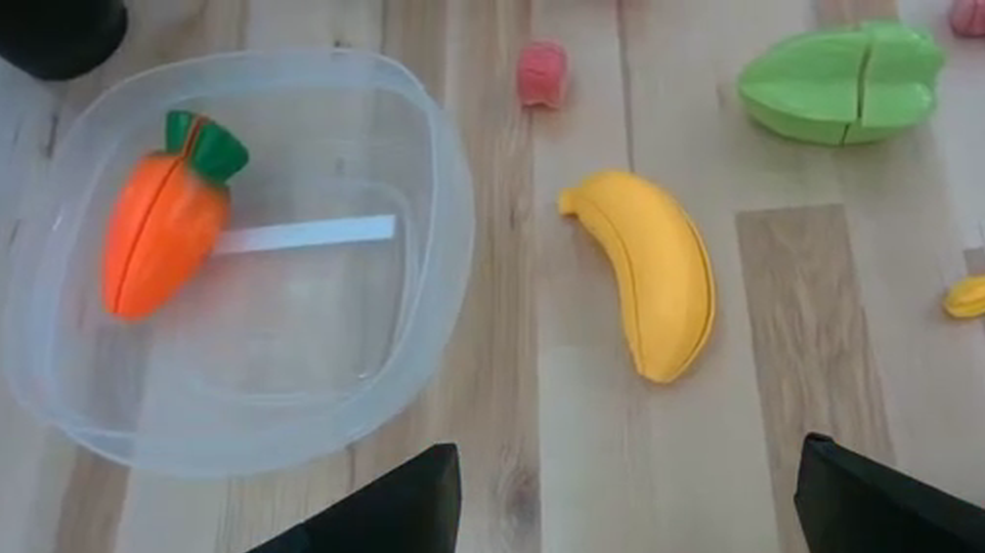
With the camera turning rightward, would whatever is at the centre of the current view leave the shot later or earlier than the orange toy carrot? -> later
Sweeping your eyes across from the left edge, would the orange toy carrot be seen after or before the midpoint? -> before
